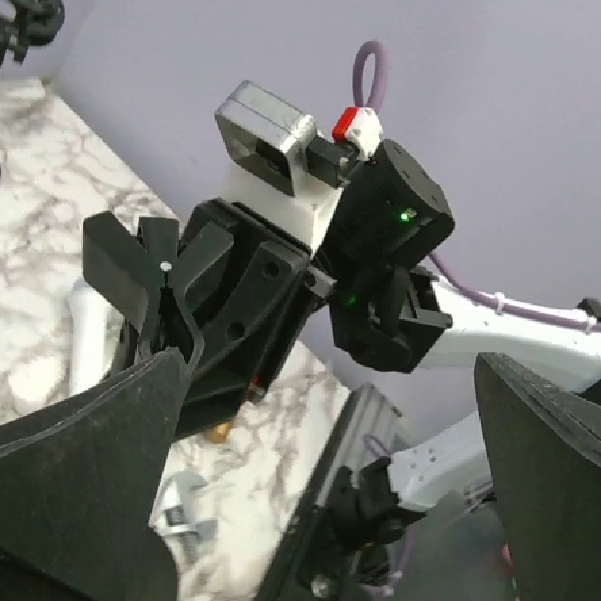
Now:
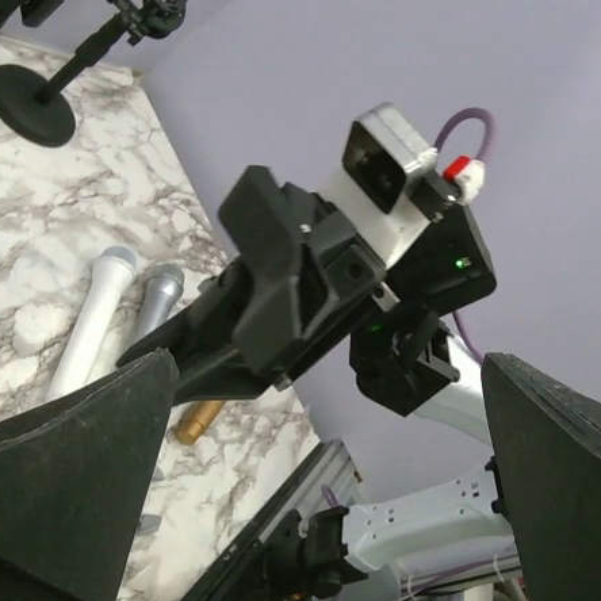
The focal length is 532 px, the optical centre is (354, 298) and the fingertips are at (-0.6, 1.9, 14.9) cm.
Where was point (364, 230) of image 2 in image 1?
[278, 220]
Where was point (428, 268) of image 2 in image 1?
[374, 232]
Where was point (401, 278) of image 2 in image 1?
[353, 249]
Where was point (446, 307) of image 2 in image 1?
[412, 260]
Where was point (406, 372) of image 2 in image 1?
[394, 336]
